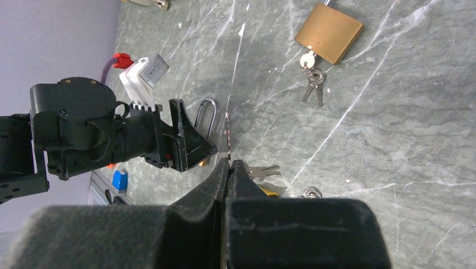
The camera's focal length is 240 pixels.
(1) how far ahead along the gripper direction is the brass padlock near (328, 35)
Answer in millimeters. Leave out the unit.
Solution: 186
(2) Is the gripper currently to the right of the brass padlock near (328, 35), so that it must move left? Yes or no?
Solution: No
